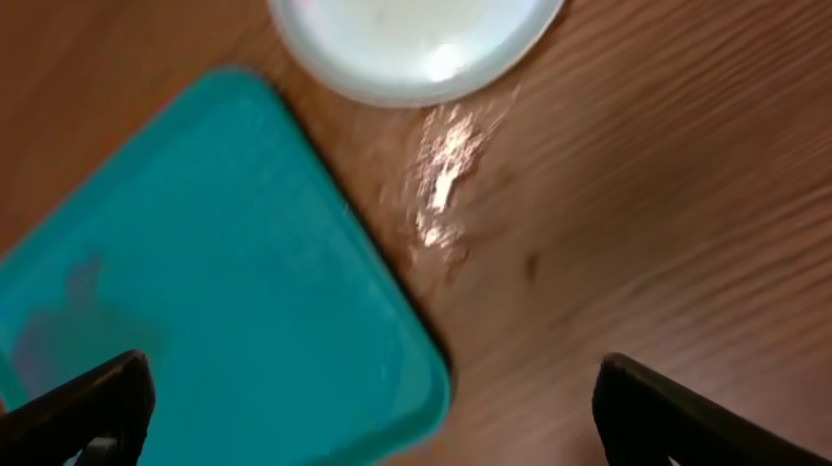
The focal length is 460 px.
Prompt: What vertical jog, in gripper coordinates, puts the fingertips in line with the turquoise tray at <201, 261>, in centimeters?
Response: down by 12.1

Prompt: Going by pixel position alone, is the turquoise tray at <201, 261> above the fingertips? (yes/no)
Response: Yes.

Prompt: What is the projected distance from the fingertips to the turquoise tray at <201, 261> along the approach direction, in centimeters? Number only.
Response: 24.4

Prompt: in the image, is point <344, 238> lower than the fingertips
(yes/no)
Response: No.

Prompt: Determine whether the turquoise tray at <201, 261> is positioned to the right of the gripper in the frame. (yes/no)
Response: No.

